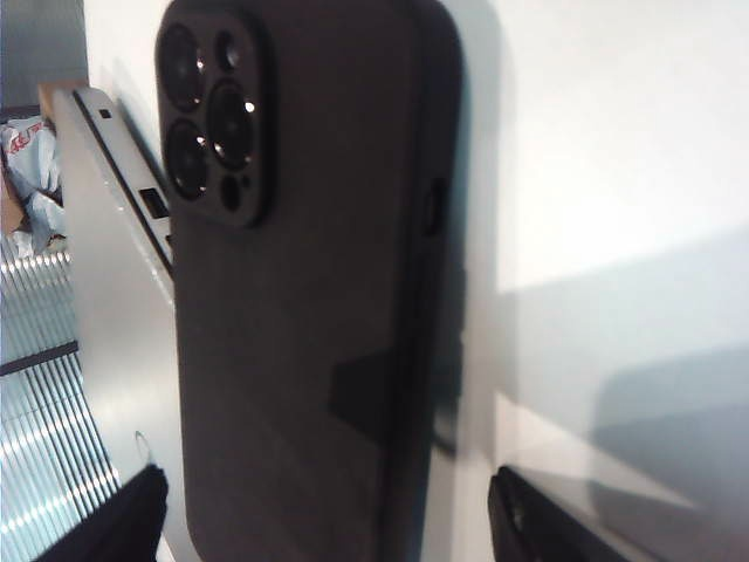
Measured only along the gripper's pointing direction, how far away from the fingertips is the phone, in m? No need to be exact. ~0.03 m.
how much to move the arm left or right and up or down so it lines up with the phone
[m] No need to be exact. Left by 0.00 m, up by 0.06 m.
